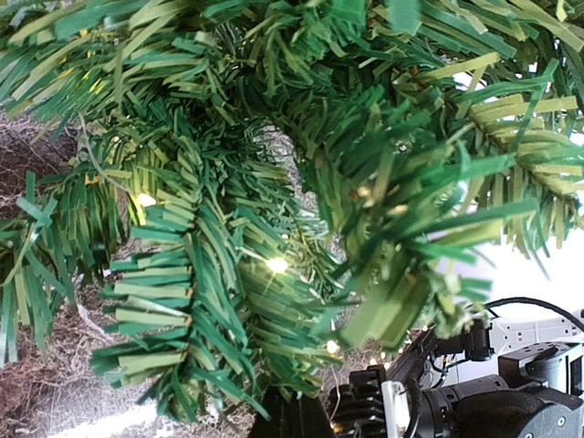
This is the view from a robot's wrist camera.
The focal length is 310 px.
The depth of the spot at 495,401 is 148 millimetres.
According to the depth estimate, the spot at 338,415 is 129 millimetres from the camera.
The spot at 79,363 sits 139 millimetres from the camera.
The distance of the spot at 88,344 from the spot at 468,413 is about 248 millimetres.
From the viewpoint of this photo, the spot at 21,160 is 138 millimetres away.
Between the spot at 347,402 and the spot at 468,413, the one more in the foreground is the spot at 347,402.
